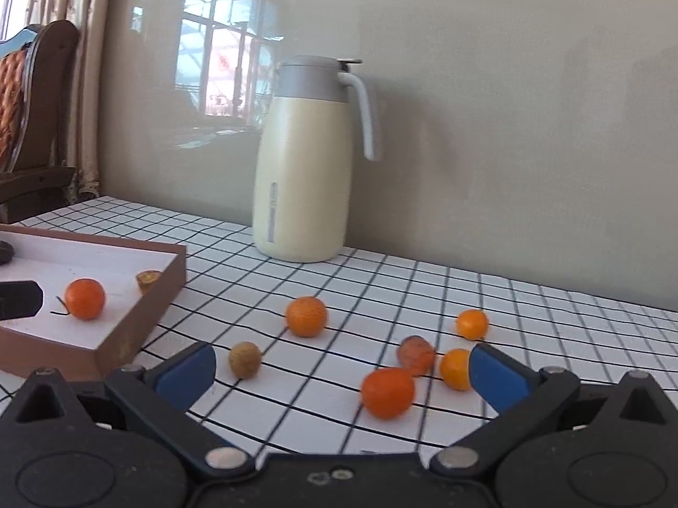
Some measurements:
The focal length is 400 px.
* **true width of the small brown fruit near x=245, y=359:** 1.0 inches.
* **the checked tabletop near x=564, y=317 distance to camera:** 17.4 inches.
* **measured distance the cream jug near x=303, y=159 to the small orange near x=454, y=368:** 12.3 inches.
